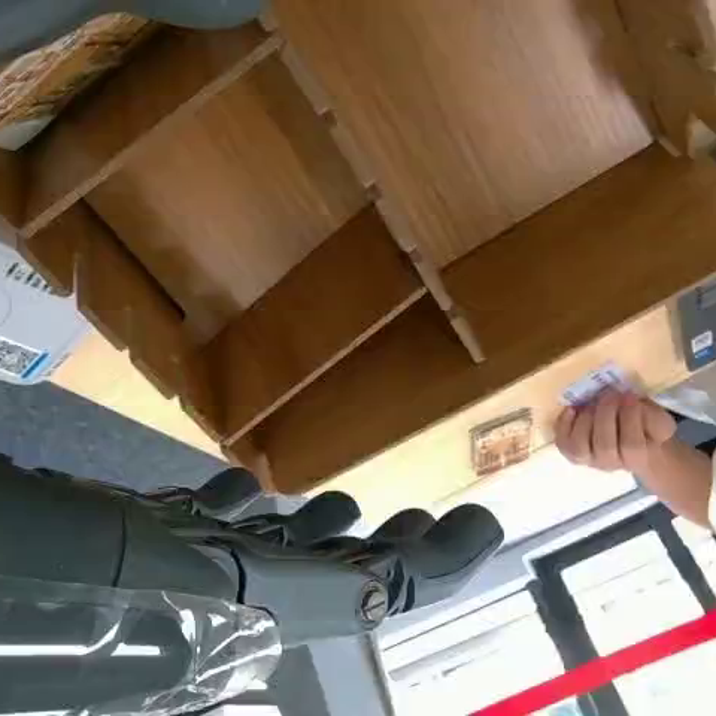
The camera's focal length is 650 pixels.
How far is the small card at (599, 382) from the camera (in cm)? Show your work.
True size ≈ 5.7 cm
Endpoints: (561, 395), (625, 375)
Size in pixels = √((625 - 561)² + (395 - 375)²) = 67 px
Distance = focal length · true size / size in pixels = 650 · 5.7 / 67 = 55.3 cm
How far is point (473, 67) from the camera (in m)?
0.230
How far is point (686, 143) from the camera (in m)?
0.228
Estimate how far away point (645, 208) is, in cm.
23.5
